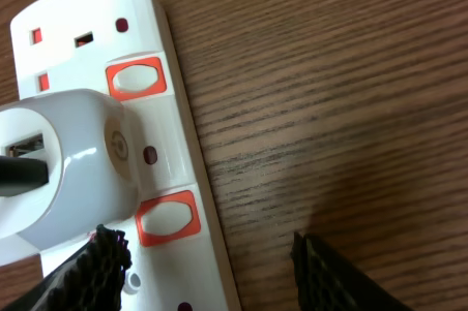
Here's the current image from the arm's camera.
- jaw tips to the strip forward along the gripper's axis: 10 millimetres
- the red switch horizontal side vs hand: left
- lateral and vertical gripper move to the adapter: left 37 millimetres, up 23 millimetres
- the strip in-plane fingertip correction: left 6 millimetres, down 25 millimetres
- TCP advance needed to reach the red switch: 22 millimetres
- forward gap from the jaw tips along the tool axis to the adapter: 8 millimetres
